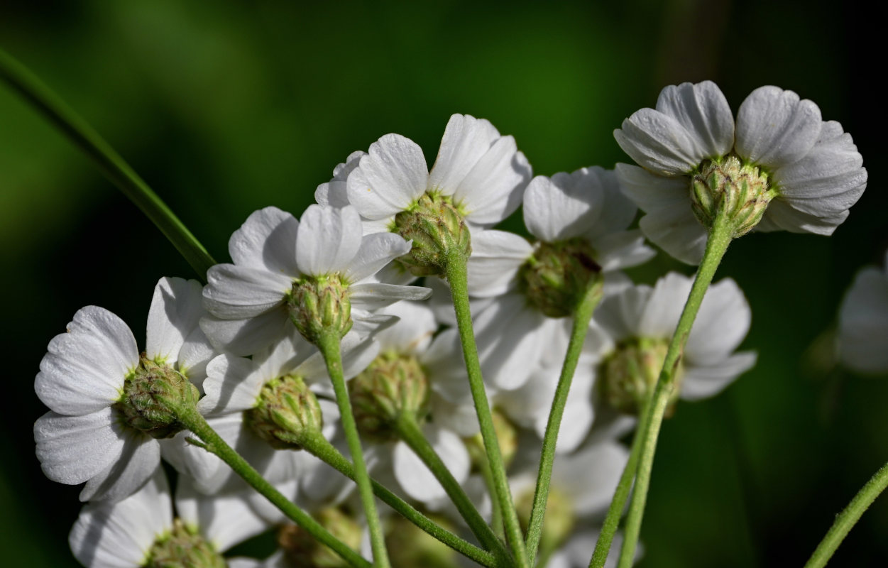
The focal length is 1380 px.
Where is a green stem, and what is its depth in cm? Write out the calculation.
Pixel: (557, 412)
Edge pixels: (530, 561), (594, 279)
Apparent size = √((594 - 530)² + (561 - 279)²) = 289 px
Real size ≈ 1.7 cm
Distance = focal length × real size / apparent size = 1380 × 1.7 / 289 = 8.1 cm
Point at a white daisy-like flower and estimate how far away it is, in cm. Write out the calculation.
Pixel: (742, 159)
Edge pixels: (617, 165), (866, 172)
Apparent size = √((866 - 617)² + (172 - 165)²) = 249 px
Real size ≈ 1.5 cm
Distance = focal length × real size / apparent size = 1380 × 1.5 / 249 = 8.3 cm
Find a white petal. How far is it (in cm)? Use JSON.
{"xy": [81, 373], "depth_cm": 7.8}
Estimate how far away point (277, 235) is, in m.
0.08
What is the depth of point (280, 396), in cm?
8.5
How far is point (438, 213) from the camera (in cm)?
8.4
